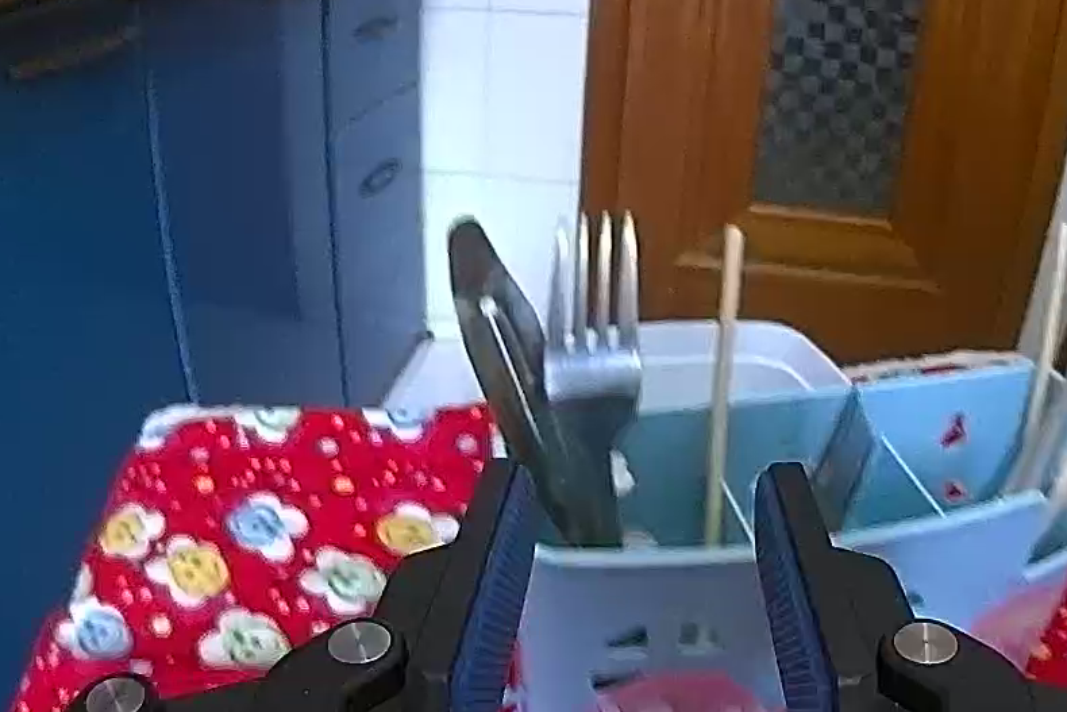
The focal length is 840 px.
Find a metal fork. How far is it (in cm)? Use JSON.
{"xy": [589, 364], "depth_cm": 22.3}
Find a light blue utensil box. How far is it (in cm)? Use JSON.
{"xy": [650, 687], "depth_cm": 20.4}
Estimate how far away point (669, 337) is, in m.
0.399
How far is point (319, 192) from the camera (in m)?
1.026
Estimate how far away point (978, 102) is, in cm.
135.4
